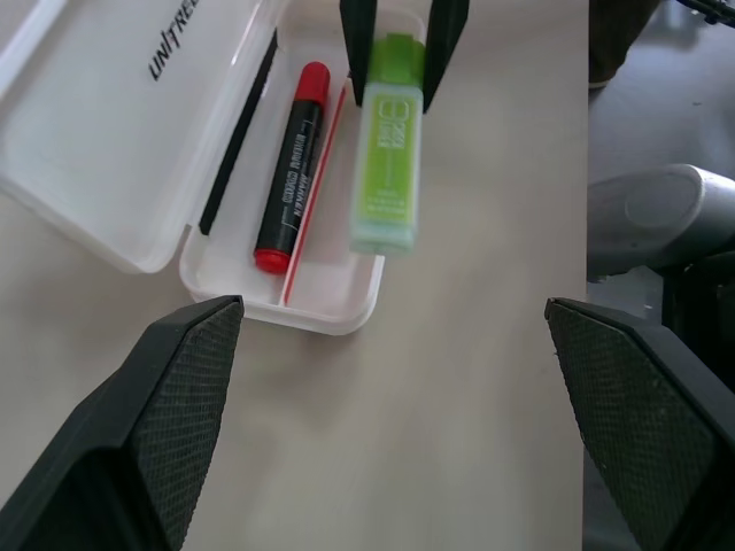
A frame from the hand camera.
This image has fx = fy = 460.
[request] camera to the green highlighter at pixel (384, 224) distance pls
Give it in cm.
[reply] 13.6
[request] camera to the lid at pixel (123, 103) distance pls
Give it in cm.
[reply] 16.1
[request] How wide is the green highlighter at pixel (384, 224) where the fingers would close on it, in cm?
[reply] 2.0
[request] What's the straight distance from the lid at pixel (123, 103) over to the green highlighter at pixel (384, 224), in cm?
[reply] 10.6
